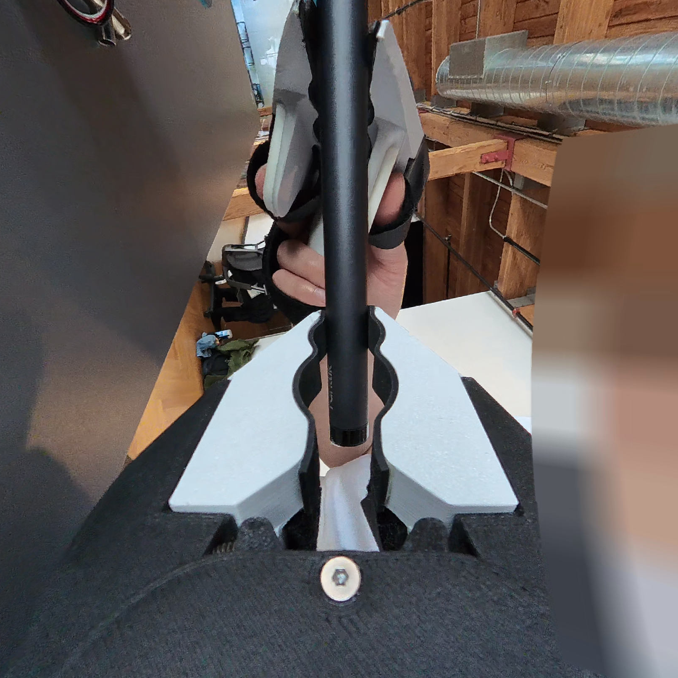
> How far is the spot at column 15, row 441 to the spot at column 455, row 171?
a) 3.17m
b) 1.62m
a) 3.17m
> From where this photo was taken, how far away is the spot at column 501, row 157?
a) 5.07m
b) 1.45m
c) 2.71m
c) 2.71m
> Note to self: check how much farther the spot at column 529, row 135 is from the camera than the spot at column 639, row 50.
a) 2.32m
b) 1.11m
b) 1.11m
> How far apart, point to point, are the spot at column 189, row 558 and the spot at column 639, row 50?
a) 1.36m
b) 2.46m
b) 2.46m
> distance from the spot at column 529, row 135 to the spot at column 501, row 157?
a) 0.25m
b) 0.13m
a) 0.25m
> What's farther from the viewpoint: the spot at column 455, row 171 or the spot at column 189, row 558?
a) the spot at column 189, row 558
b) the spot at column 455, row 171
b) the spot at column 455, row 171
